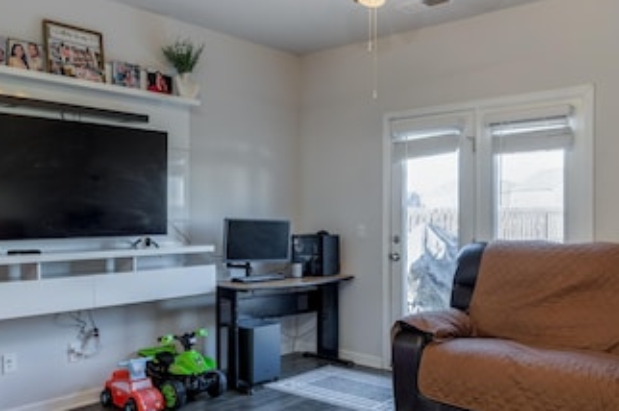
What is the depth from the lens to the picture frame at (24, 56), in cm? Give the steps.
Edges: (5, 55), (44, 55)
True span parallel to the image plane ≈ 22.9 cm
Apparent span = 44 - 5 = 39 px
Focal length ≈ 590 px
Depth = focal length · true span / apparent span = 590 · 22.9 / 39 = 346.4 cm
